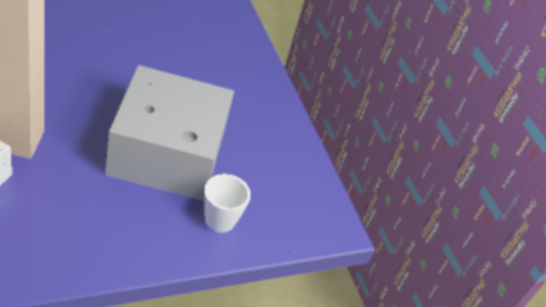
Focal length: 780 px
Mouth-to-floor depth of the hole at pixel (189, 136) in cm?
1.0
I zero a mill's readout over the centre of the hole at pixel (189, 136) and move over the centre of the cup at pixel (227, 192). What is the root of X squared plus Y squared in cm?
7.3
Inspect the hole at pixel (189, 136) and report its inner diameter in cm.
1.8
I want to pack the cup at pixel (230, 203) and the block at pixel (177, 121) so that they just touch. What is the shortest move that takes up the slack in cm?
0.8
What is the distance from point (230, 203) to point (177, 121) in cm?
11.0
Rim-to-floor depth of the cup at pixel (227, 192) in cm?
4.7
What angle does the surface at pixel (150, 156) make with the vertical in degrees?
0
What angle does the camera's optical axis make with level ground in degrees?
45
